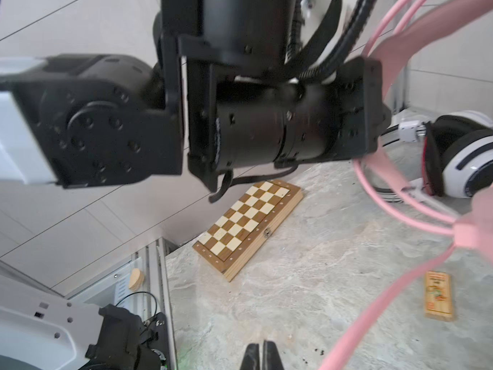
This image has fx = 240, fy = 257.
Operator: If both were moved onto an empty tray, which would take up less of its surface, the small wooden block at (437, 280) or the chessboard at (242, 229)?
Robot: The small wooden block.
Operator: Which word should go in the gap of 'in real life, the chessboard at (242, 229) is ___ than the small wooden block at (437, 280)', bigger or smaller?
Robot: Bigger.
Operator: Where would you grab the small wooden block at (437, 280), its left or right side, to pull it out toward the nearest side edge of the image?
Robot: Right.
